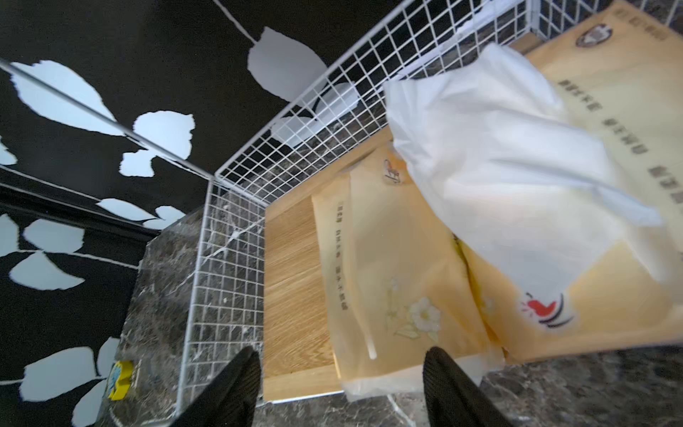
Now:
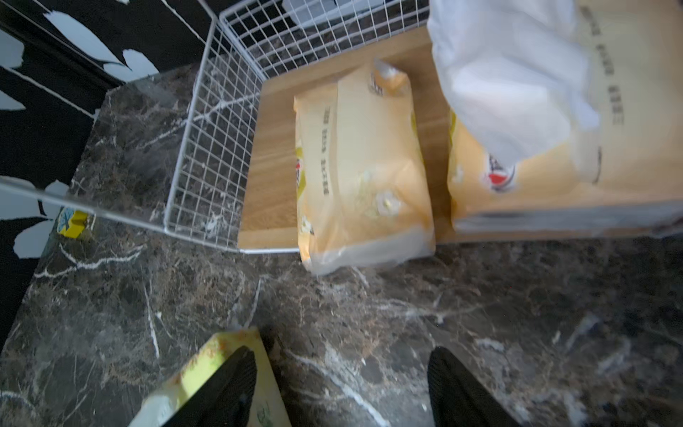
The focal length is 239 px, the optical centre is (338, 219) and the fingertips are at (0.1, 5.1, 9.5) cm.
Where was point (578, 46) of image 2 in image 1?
[579, 128]
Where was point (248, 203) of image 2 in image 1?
[267, 342]
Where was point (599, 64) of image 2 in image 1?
[619, 143]
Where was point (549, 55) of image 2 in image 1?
[547, 145]
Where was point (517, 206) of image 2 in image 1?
[592, 346]
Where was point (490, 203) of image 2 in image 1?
[544, 343]
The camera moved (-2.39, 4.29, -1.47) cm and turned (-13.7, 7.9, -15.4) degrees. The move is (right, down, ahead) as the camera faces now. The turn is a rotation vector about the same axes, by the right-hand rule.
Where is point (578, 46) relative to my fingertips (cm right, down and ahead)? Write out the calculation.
In image 1: (579, 128)
Lens distortion: small
Without the rotation = (579, 128) rotated by (13.7, -7.9, 15.4) degrees = (558, 137)
Parallax in y = 137 - 46 = 91 px
Pixels from centre = 137 - 219 = -82 px
Depth = (focal length * move down - pixels from centre * move ahead) / parallax = (239 * 4.29 - (-82) * (-1.47)) / 91 = (1025.31 - 120.54) / 91 = 904.77 / 91 = 9.9 cm
Right of the camera ~ 10.0 cm
Down from the camera ~ -6.7 cm
Offset = (right, down, depth) - fingertips = (10.0, -6.7, 9.9) - (0.1, 5.1, 9.5) = (9.9, -11.8, 0.4) cm
Between the fingers? no
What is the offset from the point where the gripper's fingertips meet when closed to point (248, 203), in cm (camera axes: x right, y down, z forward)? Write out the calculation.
In image 1: (267, 342)
Lens distortion: small, but non-square pixels can throw off triangulation
Estimated depth ~ 24.0 cm
Right of the camera = (x - centre x) * depth / focal length = (248 - 338) * 24.0 / 239 = -9.0 cm
Down from the camera = (y - centre y) * depth / focal length = (203 - 219) * 24.0 / 239 = -1.6 cm
Offset = (right, down, depth) - fingertips = (-9.0, -1.6, 24.0) - (0.1, 5.1, 9.5) = (-9.1, -6.7, 14.5) cm
Between the fingers? no
